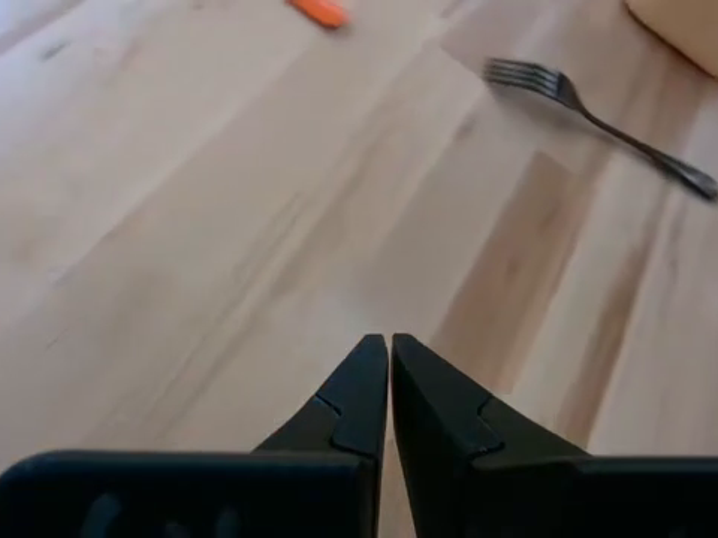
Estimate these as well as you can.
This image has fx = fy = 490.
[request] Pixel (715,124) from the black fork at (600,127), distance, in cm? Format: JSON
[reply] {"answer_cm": 11.3}
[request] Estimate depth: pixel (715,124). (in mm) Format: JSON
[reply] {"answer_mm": 346}
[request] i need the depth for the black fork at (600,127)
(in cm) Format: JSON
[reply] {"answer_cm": 30.2}
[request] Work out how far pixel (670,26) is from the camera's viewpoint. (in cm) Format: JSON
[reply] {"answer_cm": 34.7}
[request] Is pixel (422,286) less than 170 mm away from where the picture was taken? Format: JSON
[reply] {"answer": false}
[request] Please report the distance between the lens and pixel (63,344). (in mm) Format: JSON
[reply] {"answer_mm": 170}
